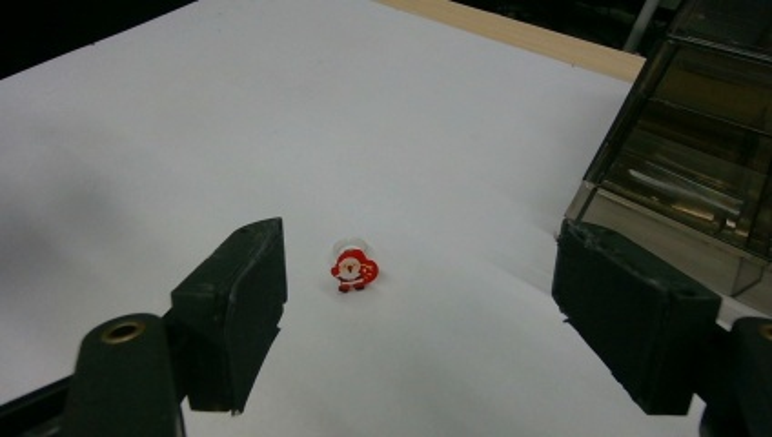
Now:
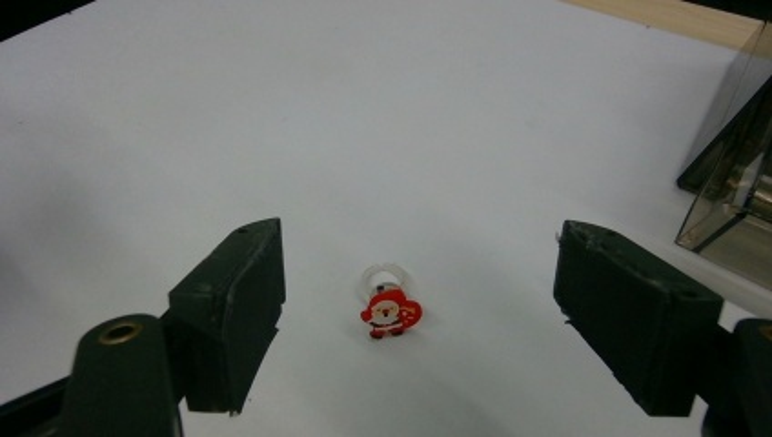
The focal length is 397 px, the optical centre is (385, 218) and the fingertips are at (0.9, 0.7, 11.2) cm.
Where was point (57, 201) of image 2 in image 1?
[84, 192]
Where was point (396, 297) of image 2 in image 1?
[358, 256]
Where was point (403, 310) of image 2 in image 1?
[363, 267]
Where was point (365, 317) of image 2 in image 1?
[333, 272]
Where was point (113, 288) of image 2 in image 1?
[132, 261]
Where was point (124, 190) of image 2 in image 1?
[141, 184]
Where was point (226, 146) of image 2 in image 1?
[227, 152]
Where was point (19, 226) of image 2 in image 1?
[53, 212]
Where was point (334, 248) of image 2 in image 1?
[312, 228]
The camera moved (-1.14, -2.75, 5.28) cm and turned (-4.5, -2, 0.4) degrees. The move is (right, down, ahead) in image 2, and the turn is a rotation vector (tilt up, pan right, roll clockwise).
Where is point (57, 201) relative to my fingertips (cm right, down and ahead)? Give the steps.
In image 1: (84, 192)
Lens distortion: small
Without the rotation = (84, 192) rotated by (4.5, 2, -0.4) degrees = (103, 164)
Disparity in x = 103 - 57 = 46 px
Pixels from centre = 103 - 385 = -282 px
Depth = (focal length · move right - pixels from centre · move ahead) / disparity = (397 · (-1.14) - (-282) · 5.28) / 46 = (-452.58 - (-1488.96)) / 46 = 1036.38 / 46 = 22.5 cm
Right of the camera ≈ -18.8 cm
Down from the camera ≈ -1.0 cm
From the fingertips = (right, down, depth) - fingertips = (-18.8, -1.0, 22.5) - (0.9, 0.7, 11.2) = (-19.7, -1.7, 11.3) cm
Between the fingers? no
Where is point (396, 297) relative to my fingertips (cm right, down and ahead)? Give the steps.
In image 1: (358, 256)
Lens distortion: small
Without the rotation = (358, 256) rotated by (4.5, 2, -0.4) degrees = (372, 225)
Disparity in y = 225 - 297 = -72 px
Pixels from centre = 225 - 218 = 7 px
Depth = (focal length · move down - pixels from centre · move ahead) / disparity = (397 · (-2.75) - 7 · 5.28) / (-72) = (-1091.75 - 36.96) / (-72) = -1128.71 / (-72) = 15.7 cm
Right of the camera = (x - centre x) · depth / focal length = (396 - 385) · 15.7 / 397 = 0.4 cm
Down from the camera = (y - centre y) · depth / focal length = (297 - 218) · 15.7 / 397 = 3.1 cm
From the fingertips = (right, down, depth) - fingertips = (0.4, 3.1, 15.7) - (0.9, 0.7, 11.2) = (-0.5, 2.4, 4.5) cm
Between the fingers? no
